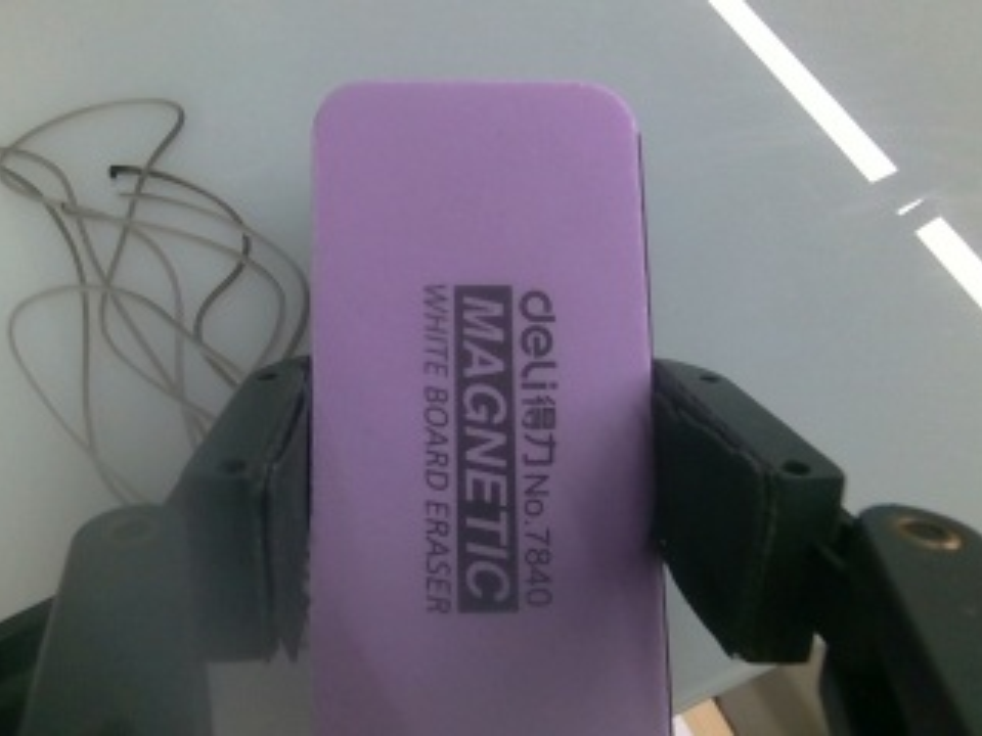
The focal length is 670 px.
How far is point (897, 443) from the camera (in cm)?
11.4
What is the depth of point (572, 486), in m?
0.080
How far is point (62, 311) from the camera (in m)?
0.148
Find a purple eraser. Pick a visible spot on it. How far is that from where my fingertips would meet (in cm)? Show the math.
Where the fingertips would meet: pixel (472, 406), depth ≈ 11.2 cm
Purple eraser: pixel (489, 578), depth ≈ 7.8 cm
Forward = object depth − fingertip depth = 7.8 − 11.2 = -3.4 cm
Right of the fingertips ≈ -0.1 cm
Down from the fingertips ≈ 1.8 cm
Distance = √(forward² + right² + down²) = √((-3.4)² + (-0.1)² + 1.8²) = 3.8 cm
